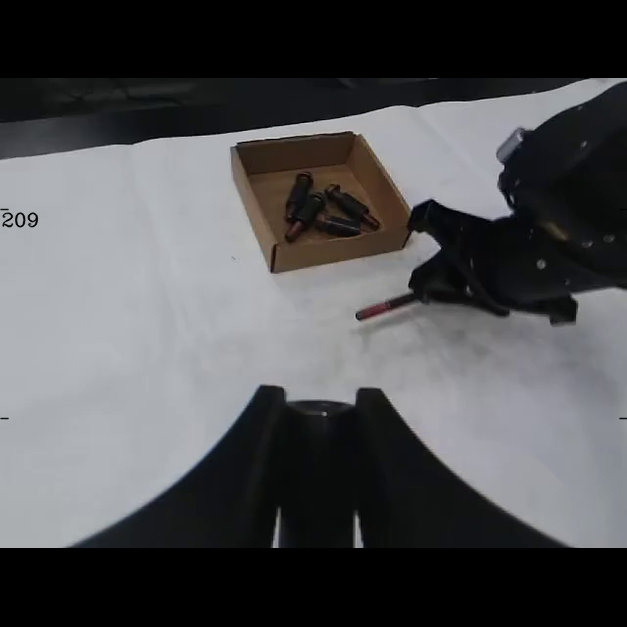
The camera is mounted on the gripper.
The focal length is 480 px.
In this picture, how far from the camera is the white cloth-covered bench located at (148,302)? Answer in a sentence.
From where the picture was taken, the white cloth-covered bench located at (148,302) is about 0.43 m away.
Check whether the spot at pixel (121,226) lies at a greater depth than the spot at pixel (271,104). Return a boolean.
False
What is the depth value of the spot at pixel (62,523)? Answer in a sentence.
The camera sees the spot at pixel (62,523) at a depth of 0.31 m.
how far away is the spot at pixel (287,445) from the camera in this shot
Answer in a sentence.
Judging by eye, the spot at pixel (287,445) is 0.11 m from the camera.
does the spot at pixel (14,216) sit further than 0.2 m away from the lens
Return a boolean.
True
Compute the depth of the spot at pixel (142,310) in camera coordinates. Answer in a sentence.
From the viewpoint of this photo, the spot at pixel (142,310) is 0.42 m away.
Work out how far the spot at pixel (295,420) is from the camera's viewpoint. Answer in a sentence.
The range from the camera to the spot at pixel (295,420) is 0.11 m.
